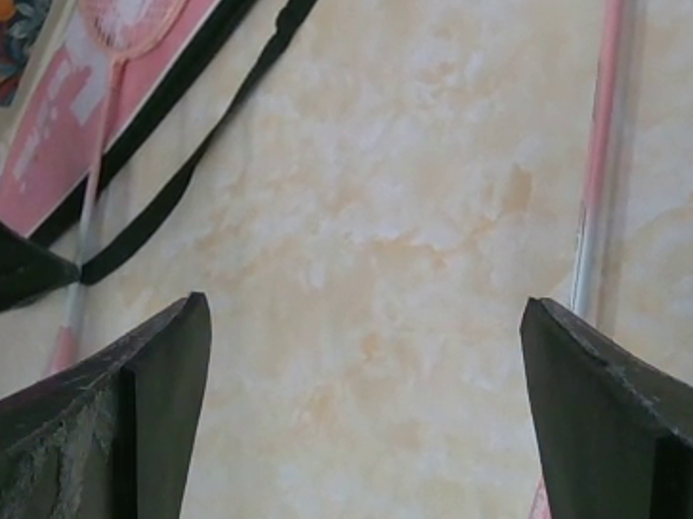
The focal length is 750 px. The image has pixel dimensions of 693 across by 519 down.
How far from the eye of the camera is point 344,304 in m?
0.393

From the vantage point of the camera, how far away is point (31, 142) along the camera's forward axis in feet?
2.283

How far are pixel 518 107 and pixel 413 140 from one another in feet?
0.205

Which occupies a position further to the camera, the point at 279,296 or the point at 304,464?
the point at 279,296

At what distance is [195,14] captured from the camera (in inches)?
19.74

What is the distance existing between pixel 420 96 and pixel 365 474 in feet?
0.616

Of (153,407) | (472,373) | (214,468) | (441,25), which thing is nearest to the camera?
(153,407)

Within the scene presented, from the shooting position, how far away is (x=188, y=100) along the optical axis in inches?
20.80

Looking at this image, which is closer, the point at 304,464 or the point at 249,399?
the point at 304,464

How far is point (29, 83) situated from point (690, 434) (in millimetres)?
762

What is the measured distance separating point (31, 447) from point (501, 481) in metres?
0.265

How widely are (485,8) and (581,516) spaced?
27.5 cm

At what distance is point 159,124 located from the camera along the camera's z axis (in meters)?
0.557

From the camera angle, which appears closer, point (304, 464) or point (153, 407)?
point (153, 407)

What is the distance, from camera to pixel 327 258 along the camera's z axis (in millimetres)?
406

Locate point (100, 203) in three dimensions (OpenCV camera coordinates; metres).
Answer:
(-0.201, -0.047, 0.621)

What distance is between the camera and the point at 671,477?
7.7 centimetres

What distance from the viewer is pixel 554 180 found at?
30.3cm

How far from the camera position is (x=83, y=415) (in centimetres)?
9.0

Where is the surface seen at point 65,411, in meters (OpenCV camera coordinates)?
(-0.033, 0.018, 0.090)

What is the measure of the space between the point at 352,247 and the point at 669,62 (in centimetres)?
18.3

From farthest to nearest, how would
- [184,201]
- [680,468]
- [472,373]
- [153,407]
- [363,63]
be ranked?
[184,201] > [363,63] > [472,373] > [153,407] > [680,468]

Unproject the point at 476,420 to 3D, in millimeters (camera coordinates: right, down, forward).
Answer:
(56, 69, 325)
